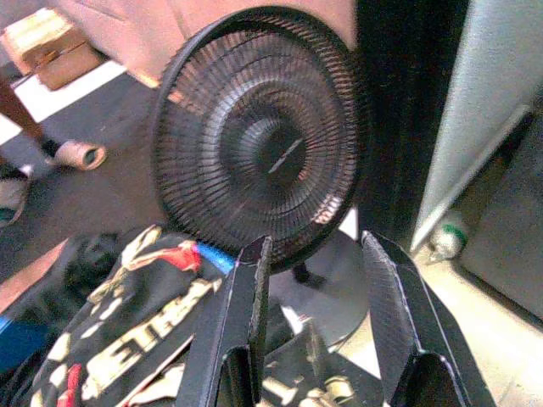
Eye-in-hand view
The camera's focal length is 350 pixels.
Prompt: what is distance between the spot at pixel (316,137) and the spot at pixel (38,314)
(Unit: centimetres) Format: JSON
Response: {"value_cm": 39.7}

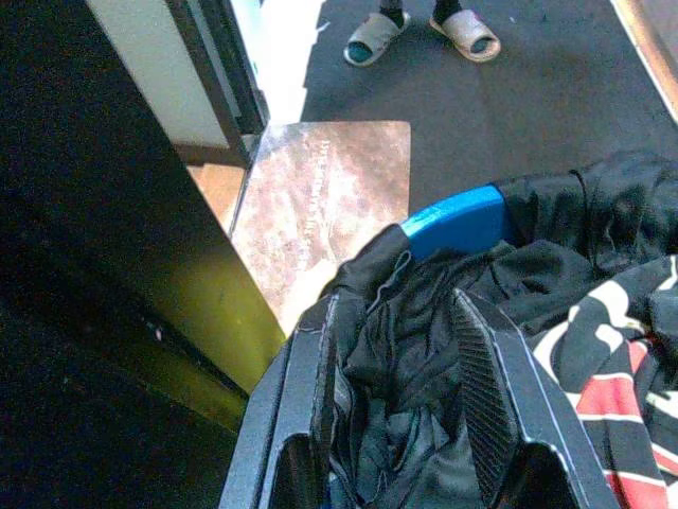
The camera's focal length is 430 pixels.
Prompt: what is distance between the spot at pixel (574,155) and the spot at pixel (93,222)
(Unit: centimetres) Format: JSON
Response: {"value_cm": 96.5}

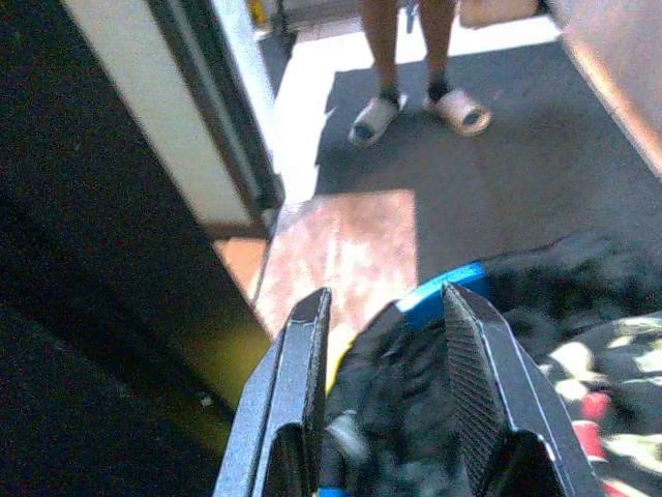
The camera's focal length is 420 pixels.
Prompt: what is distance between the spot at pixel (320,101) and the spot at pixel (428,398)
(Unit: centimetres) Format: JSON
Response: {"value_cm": 128.1}

